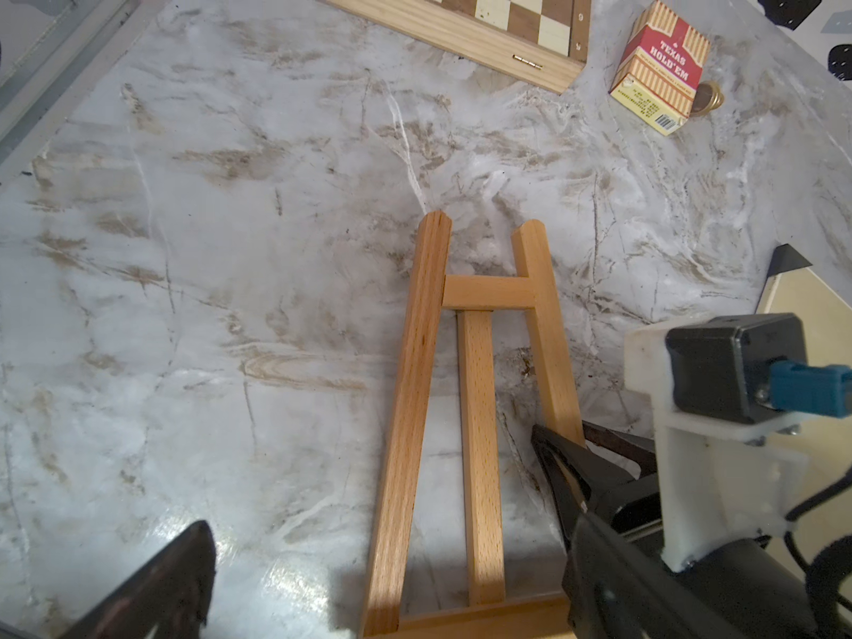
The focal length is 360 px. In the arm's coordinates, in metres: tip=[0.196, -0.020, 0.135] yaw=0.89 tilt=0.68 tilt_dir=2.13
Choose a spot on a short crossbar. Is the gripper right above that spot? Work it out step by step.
Short crossbar: pixel (490, 292)
Where the gripper would land: (344, 456)
Error right in the picture: about 0.087 m
Error up in the picture: about 0.093 m
Picture right, in the arm's axes = (cos(yaw), sin(yaw)) = (cos(0.89), sin(0.89)) = (0.629, 0.777)
Picture up, in the arm's axes = (-sin(yaw), cos(yaw)) = (-0.777, 0.629)
Move = error right * picture right + error up * picture up = 0.087 * (0.629, 0.777) + 0.093 * (-0.777, 0.629) = (-0.018, 0.126) m
Goal = tip + move = (0.196, -0.020) + (-0.018, 0.126) = (0.178, 0.106) m
Distance to move = sqrt((-0.018)^2 + 0.126^2) = 0.127 m
Lined up (within 0.02 m)? 0.127 >= 0.02, so no
